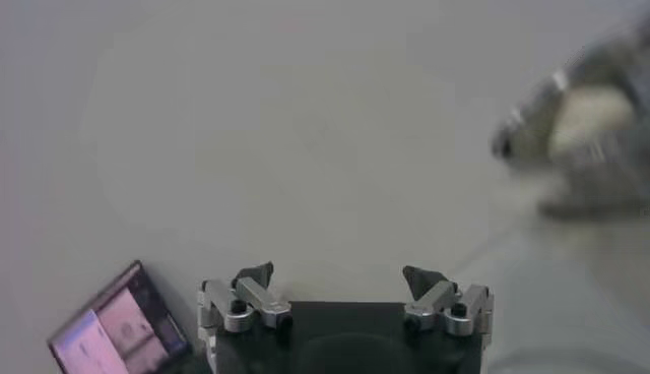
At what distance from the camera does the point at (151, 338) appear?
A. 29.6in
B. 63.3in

A

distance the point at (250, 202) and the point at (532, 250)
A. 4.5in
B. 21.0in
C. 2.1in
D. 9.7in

B

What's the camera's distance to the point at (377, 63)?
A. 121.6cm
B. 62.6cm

B

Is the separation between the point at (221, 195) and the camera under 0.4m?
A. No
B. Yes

A

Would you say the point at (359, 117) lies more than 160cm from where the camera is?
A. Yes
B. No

B

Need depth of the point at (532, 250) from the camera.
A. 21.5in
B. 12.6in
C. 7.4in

A

